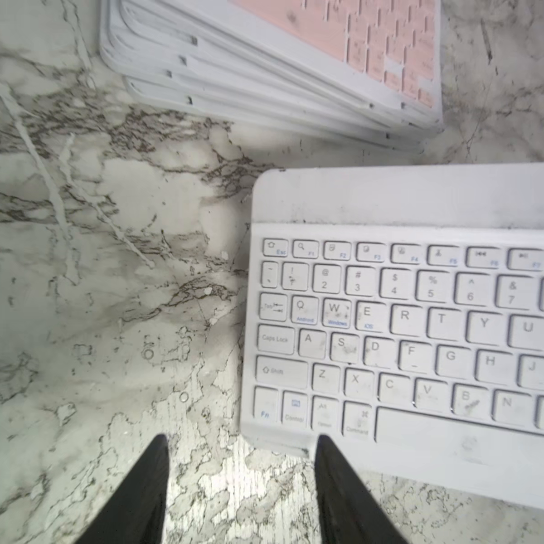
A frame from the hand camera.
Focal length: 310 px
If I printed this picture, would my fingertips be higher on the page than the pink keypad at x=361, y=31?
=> no
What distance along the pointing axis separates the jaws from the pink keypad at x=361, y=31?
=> 18.2 cm
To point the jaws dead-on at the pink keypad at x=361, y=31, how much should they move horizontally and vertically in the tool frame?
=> right by 8.1 cm, then up by 13.2 cm
